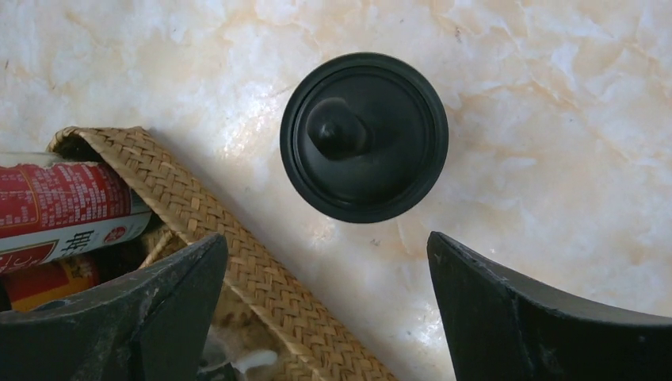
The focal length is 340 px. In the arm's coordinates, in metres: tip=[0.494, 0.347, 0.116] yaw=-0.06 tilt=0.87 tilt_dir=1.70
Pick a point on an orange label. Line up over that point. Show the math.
Orange label: pixel (38, 285)
Spot straight below the gripper: (358, 220)
Gap right in the image ≈ -0.181 m
Gap up in the image ≈ -0.035 m
Image right, in the arm's axes = (cos(yaw), sin(yaw)) = (cos(-0.06), sin(-0.06)) = (0.998, -0.060)
Image up, in the arm's axes = (-sin(yaw), cos(yaw)) = (0.060, 0.998)
Move = gap right × image right + gap up × image up = -0.181 × (0.998, -0.060) + (-0.035) × (0.060, 0.998) = (-0.183, -0.024) m
Target = tip + move = (0.494, 0.347) + (-0.183, -0.024) = (0.311, 0.323) m
Length of the move = √((-0.183)² + (-0.024)²) = 0.185 m
Lined up before the move (within 0.02 m)? 0.185 ≥ 0.02, so no
